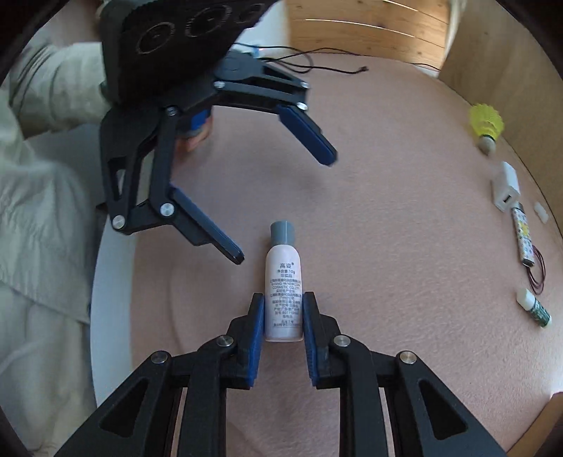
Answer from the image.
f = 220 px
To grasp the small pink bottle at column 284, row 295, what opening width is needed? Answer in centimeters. 2.0
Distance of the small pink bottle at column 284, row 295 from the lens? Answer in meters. 0.106
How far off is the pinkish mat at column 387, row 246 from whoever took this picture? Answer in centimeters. 13.6
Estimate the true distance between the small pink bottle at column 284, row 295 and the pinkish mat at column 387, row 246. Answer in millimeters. 80
